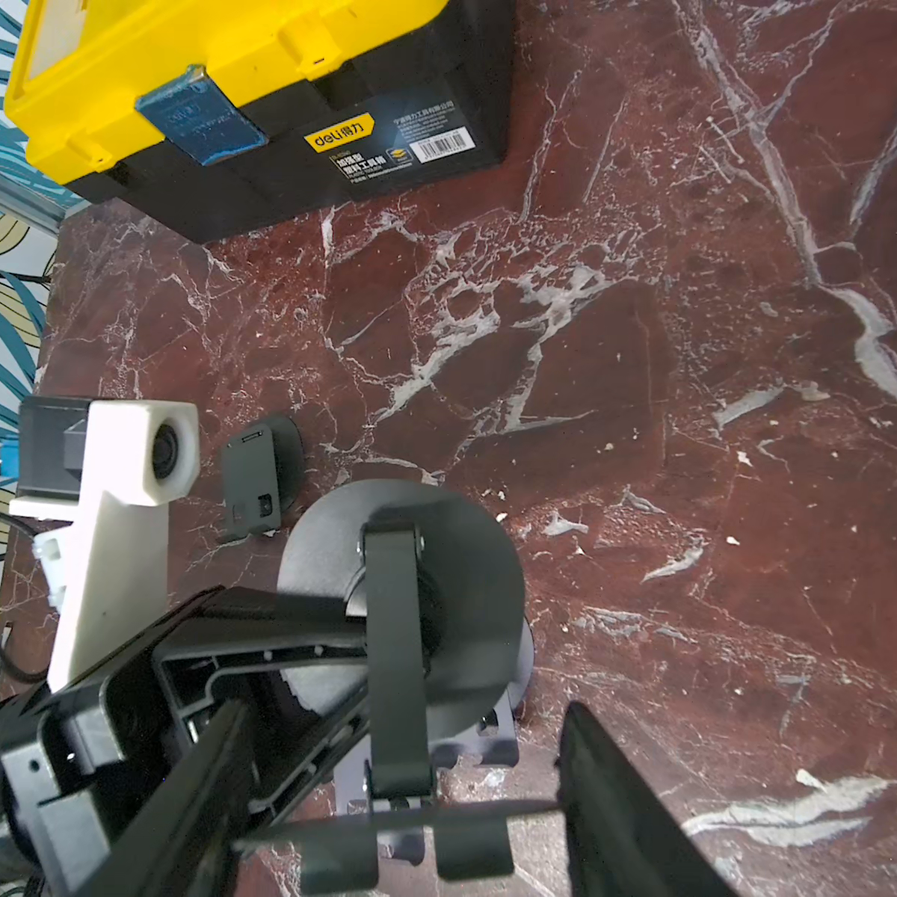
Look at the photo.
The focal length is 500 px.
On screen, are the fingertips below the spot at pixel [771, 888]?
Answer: no
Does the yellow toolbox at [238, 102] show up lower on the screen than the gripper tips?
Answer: no
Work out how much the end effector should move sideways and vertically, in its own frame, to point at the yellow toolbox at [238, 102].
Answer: 0.102 m left, 0.124 m up
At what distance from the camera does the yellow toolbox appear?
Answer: about 0.308 m
